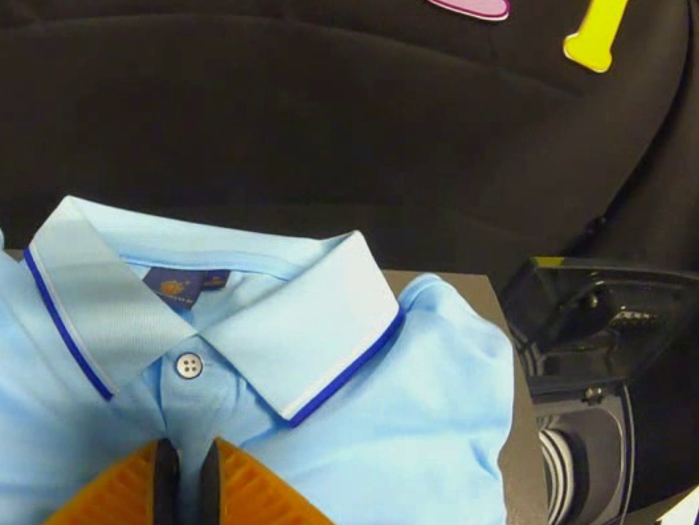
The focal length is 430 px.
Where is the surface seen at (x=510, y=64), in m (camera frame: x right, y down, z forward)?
(0.294, -0.351, 0.602)

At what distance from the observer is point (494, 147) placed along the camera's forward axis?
72.4 cm

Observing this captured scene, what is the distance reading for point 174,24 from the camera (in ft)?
1.441

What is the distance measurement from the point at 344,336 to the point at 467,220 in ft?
2.335

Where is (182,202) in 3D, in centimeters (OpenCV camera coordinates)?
(-26.4, -11.4, 65.3)

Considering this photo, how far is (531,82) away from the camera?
63.5 centimetres

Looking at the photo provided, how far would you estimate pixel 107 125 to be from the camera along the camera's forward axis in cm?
51.6

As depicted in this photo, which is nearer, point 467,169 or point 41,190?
point 41,190

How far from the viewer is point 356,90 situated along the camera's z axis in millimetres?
585

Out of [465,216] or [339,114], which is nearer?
[339,114]

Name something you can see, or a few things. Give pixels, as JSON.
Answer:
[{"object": "grey-brown board", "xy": [474, 289]}, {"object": "small dark washing machine", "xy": [587, 472]}]

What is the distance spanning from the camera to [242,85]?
0.534 metres

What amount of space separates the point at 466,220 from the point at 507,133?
222mm

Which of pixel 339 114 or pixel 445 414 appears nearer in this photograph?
pixel 445 414

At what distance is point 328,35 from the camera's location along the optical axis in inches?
20.06

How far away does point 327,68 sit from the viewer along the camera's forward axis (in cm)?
54.7

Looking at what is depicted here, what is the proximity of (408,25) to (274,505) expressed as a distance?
24.67 inches

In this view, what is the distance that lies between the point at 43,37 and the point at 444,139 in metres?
0.619
